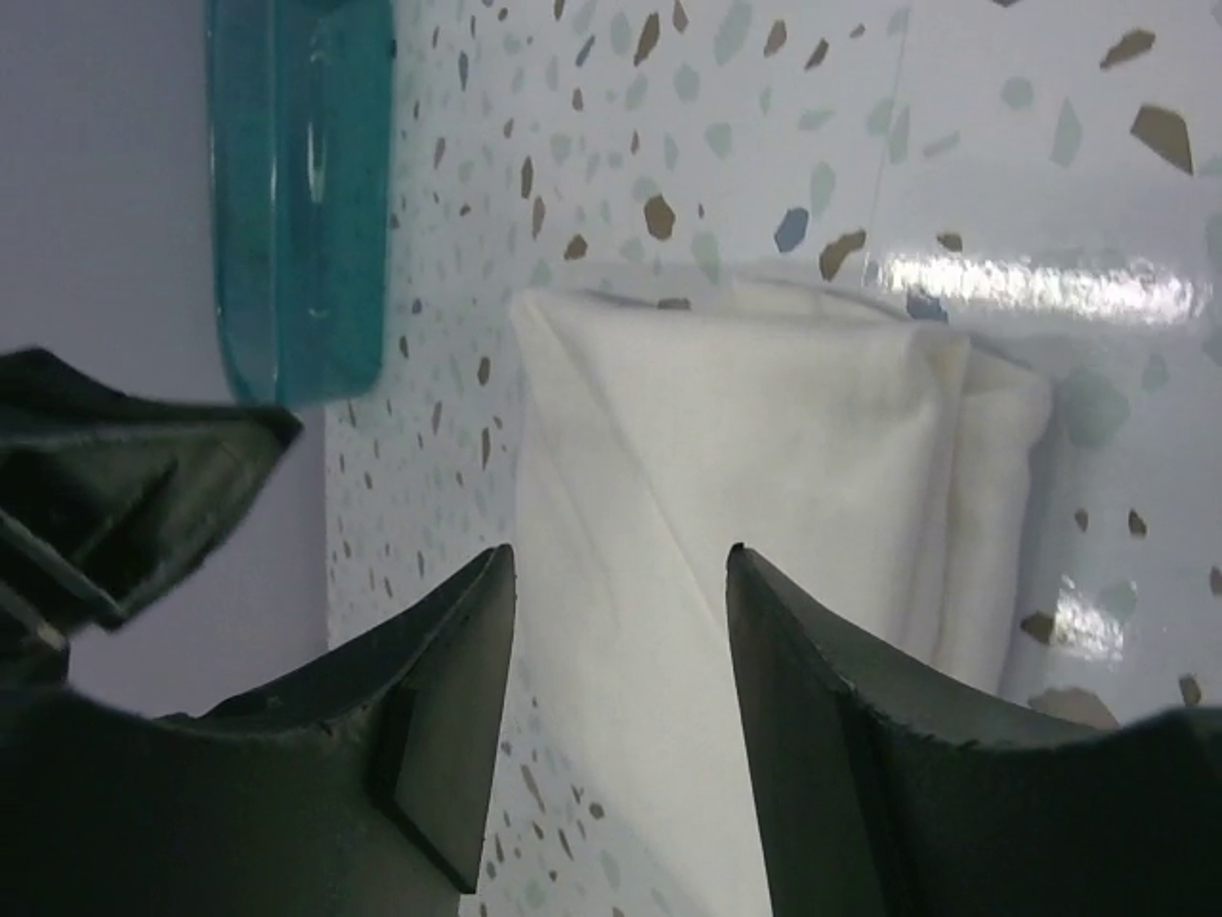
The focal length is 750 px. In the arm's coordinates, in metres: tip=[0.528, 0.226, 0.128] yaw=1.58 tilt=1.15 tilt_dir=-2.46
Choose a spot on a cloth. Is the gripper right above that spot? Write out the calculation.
Cloth: pixel (821, 430)
Going straight down, the gripper lands at: (858, 525)
Offset right in the image ≈ -0.010 m
Offset up in the image ≈ 0.024 m
Image right, in the arm's axes = (cos(yaw), sin(yaw)) = (cos(1.58), sin(1.58)) = (-0.009, 1.000)
Image up, in the arm's axes = (-sin(yaw), cos(yaw)) = (-1.000, -0.009)
Move = offset right * image right + offset up * image up = -0.010 * (-0.009, 1.000) + 0.024 * (-1.000, -0.009) = (-0.024, -0.010) m
New position = tip + move = (0.528, 0.226) + (-0.024, -0.010) = (0.504, 0.216) m
Length of the move = sqrt((-0.024)^2 + (-0.010)^2) = 0.026 m
Lined up (within 0.02 m)? 0.026 >= 0.02, so no
